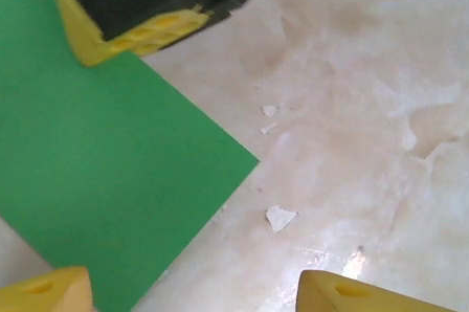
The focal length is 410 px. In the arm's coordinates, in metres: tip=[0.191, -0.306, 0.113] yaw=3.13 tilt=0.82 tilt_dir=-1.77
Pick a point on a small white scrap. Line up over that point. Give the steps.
Small white scrap: pixel (277, 215)
Where the gripper would land: (148, 289)
Gap right in the picture ≈ 0.063 m
Gap up in the picture ≈ 0.036 m
Picture right, in the arm's axes = (cos(yaw), sin(yaw)) = (cos(3.13), sin(3.13)) = (-1.000, 0.012)
Picture up, in the arm's axes = (-sin(yaw), cos(yaw)) = (-0.012, -1.000)
Move = gap right × picture right + gap up × picture up = 0.063 × (-1.000, 0.012) + 0.036 × (-0.012, -1.000) = (-0.063, -0.035) m
Target = tip + move = (0.191, -0.306) + (-0.063, -0.035) = (0.128, -0.341) m
Distance to move = √((-0.063)² + (-0.035)²) = 0.072 m
Lined up to begin with (within 0.02 m)? 0.072 ≥ 0.02, so no
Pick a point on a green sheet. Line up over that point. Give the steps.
Green sheet: pixel (101, 164)
Where the gripper would land: (148, 289)
Gap right in the picture ≈ -0.026 m
Gap up in the picture ≈ 0.057 m
Picture right, in the arm's axes = (cos(yaw), sin(yaw)) = (cos(3.13), sin(3.13)) = (-1.000, 0.012)
Picture up, in the arm's axes = (-sin(yaw), cos(yaw)) = (-0.012, -1.000)
Move = gap right × picture right + gap up × picture up = -0.026 × (-1.000, 0.012) + 0.057 × (-0.012, -1.000) = (0.025, -0.057) m
Target = tip + move = (0.191, -0.306) + (0.025, -0.057) = (0.216, -0.363) m
Distance to move = √(0.025² + (-0.057)²) = 0.062 m
Lined up to begin with (within 0.02 m)? 0.062 ≥ 0.02, so no
